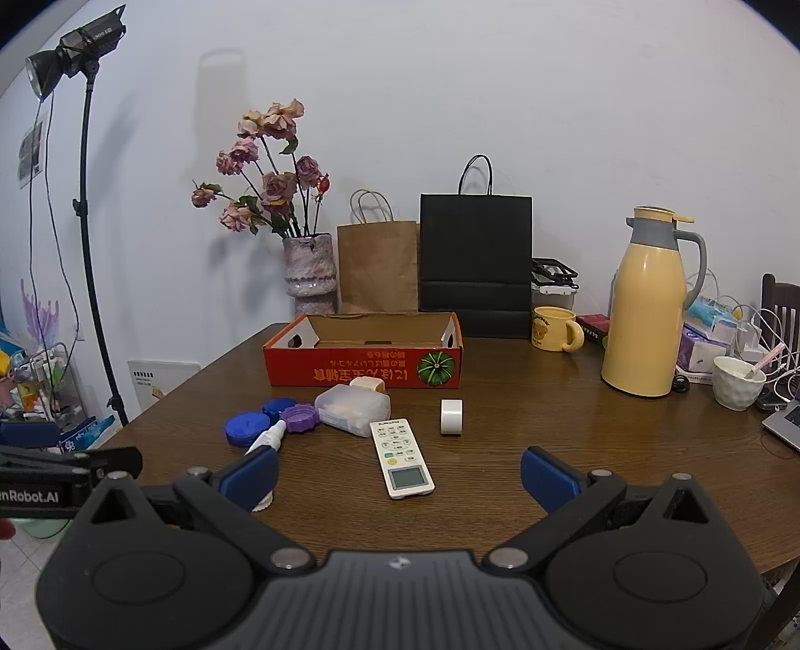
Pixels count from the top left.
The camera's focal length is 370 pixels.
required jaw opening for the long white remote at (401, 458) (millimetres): 48
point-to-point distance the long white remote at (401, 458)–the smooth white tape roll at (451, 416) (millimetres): 87
